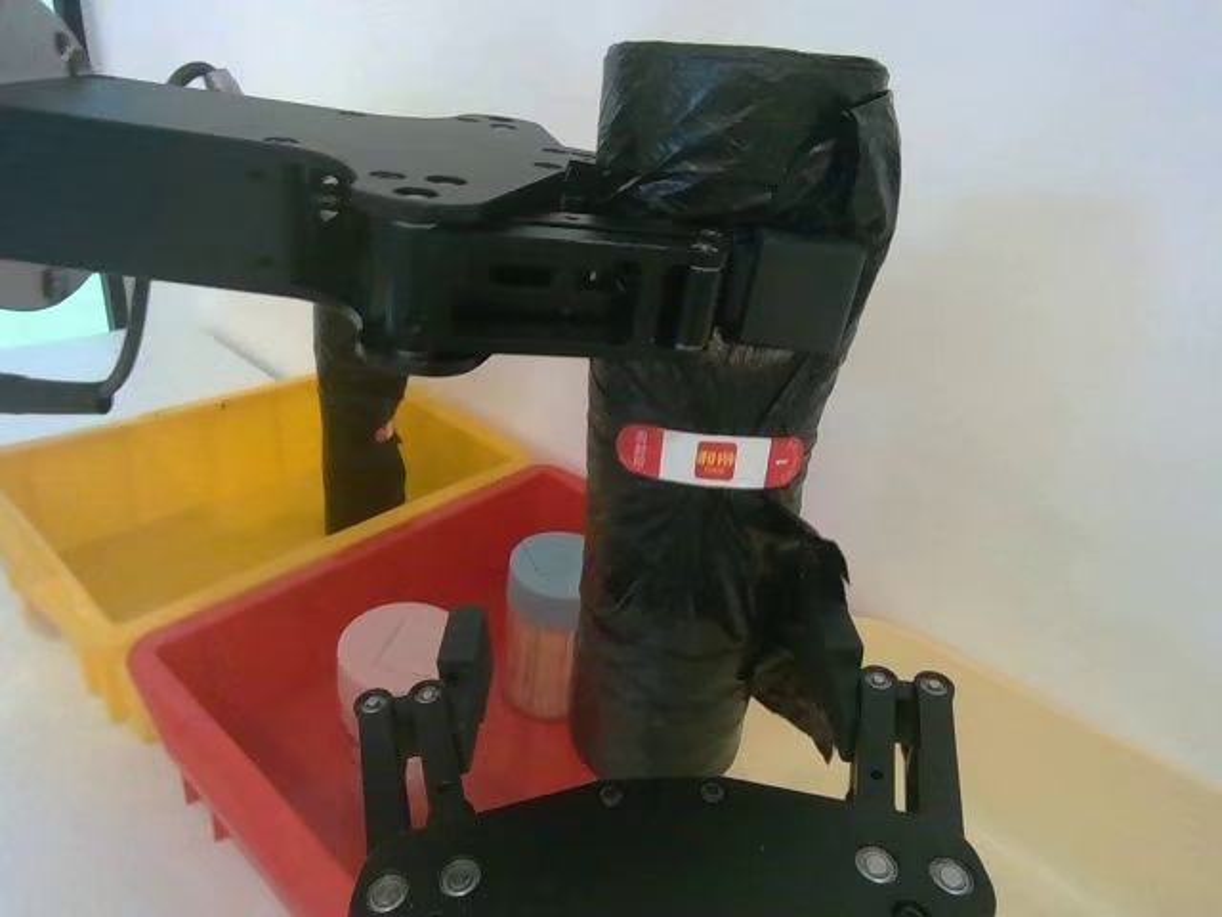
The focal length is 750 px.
What's the minimum gripper opening that fits around the small red-and-white label at pixel <749, 463>?
Roughly 0.4 inches

what length is the small red-and-white label at pixel <749, 463>
Roughly 1.5 inches

Of the garbage bag at pixel <358, 396> and the small red-and-white label at pixel <749, 463>, which lies nearer to the camera?
The small red-and-white label

